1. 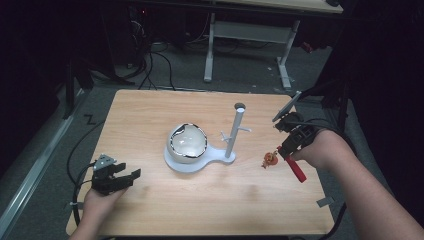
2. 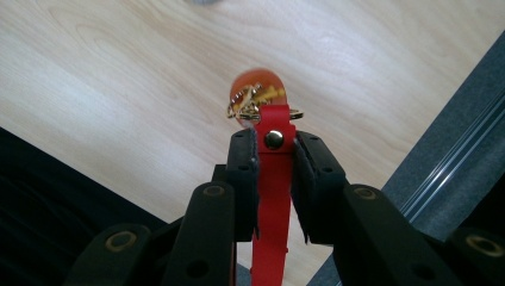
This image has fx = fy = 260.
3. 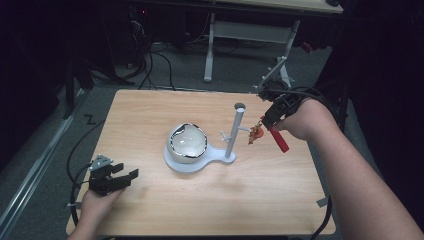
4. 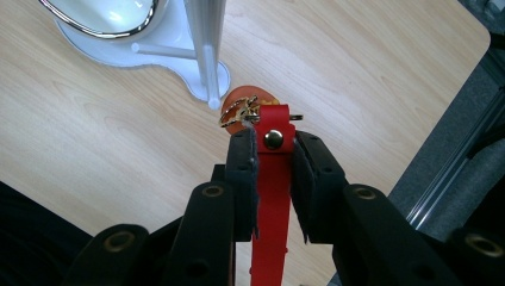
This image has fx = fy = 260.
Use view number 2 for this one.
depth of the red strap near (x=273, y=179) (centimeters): 10.9
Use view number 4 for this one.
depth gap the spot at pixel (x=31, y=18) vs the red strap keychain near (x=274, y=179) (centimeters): 21.2
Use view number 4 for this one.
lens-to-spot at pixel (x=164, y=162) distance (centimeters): 35.2
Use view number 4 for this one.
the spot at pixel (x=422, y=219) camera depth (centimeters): 118.1
